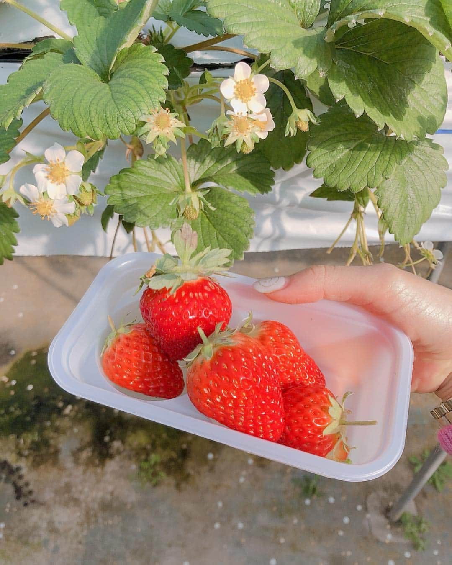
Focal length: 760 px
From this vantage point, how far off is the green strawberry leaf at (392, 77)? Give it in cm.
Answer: approx. 33.3 cm
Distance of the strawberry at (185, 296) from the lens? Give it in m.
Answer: approx. 0.344 m
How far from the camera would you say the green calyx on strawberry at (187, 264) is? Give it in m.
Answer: approx. 0.345 m
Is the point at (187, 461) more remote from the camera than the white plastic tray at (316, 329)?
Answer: yep
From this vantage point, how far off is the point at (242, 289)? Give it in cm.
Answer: approx. 38.7 cm
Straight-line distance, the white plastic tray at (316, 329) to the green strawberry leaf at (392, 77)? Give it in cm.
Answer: approx. 12.9 cm
